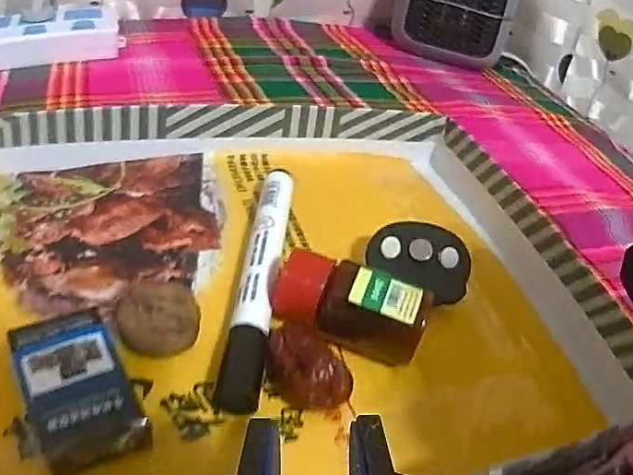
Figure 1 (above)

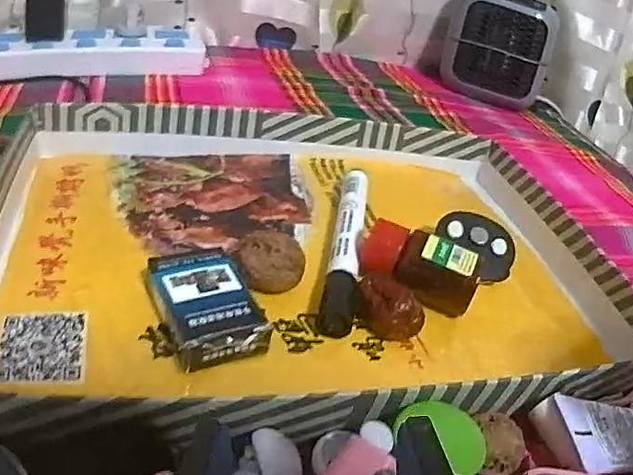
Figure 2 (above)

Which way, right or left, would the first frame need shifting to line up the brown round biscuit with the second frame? right
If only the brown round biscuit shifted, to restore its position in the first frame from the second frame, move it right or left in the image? left
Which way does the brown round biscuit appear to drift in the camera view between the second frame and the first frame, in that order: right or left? left
